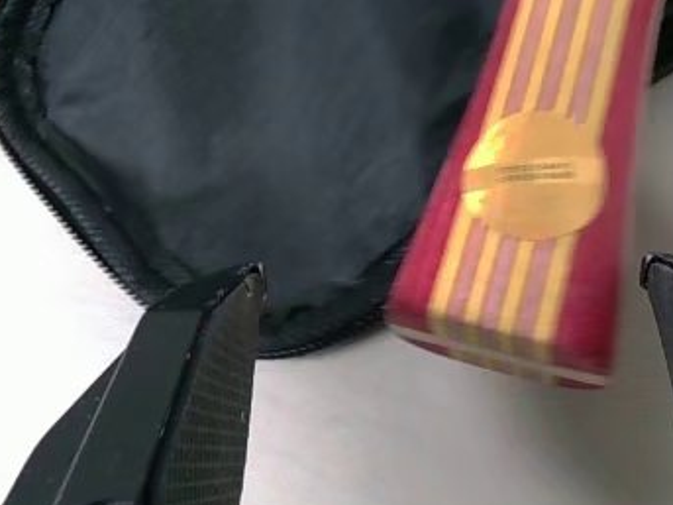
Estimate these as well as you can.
Depth-wise, the surface at (93,323) exceeds the surface at (258,278) by 0.067 meters.
A string stretched from the handle @ (542,221) to the surface at (258,278) would measure 0.039 meters.
In the real scene, the surface at (281,219) and the surface at (436,340) are separated by 0.055 meters, point to point.
Judging by eye, the handle @ (542,221) is 0.104 meters from the camera.
Of the surface at (436,340) and the surface at (281,219), the one in front from the camera's view is the surface at (436,340).
The camera is separated from the surface at (216,421) by 0.080 meters.
From the lens, the surface at (450,500) is about 0.133 meters away.
Looking through the camera, the surface at (672,272) is about 0.099 meters away.
